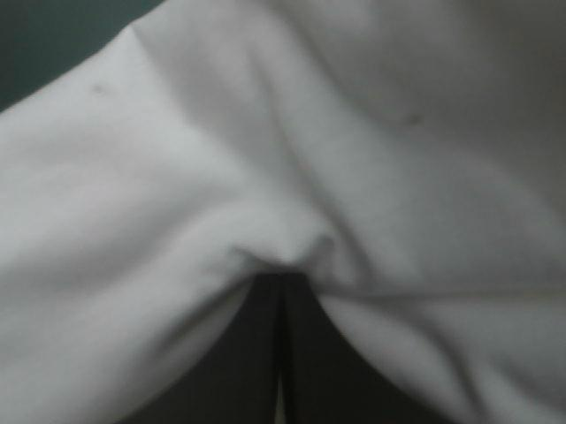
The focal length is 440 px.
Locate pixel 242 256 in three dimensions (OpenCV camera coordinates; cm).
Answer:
(-0.9, 1.7, 11.1)

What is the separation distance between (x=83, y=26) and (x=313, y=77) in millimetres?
62

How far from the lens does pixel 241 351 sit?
7.9cm

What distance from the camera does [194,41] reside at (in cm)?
11.9

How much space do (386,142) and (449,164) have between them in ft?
0.060

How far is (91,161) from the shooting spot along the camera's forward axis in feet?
0.372

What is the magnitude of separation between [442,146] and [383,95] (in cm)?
2.1

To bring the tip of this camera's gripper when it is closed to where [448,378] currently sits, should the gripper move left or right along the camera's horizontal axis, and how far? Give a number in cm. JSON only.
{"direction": "right", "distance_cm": 4.3}

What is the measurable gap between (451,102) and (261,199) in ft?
0.195

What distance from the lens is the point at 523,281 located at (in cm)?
11.9

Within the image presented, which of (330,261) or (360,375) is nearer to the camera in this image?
(360,375)

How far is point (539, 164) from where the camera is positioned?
0.393 ft

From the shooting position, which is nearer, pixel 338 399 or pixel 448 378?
pixel 338 399

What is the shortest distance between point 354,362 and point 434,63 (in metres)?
0.086

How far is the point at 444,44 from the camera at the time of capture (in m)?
0.123

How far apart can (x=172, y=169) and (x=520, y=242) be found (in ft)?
0.304

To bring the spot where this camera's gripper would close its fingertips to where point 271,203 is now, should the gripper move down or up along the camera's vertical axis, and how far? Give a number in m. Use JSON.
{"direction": "up", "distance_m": 0.028}

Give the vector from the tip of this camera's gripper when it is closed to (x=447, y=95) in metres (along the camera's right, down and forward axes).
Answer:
(0.045, -0.058, 0.002)

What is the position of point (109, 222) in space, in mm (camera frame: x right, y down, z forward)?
(-42, 8, 109)

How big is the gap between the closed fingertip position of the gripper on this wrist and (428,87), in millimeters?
72

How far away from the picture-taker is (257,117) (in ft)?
0.383

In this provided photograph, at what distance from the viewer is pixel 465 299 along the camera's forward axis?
0.118 metres

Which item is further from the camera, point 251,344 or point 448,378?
point 448,378

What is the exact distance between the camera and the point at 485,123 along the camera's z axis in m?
0.122

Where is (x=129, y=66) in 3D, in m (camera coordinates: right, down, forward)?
(-0.040, -0.033, 0.117)
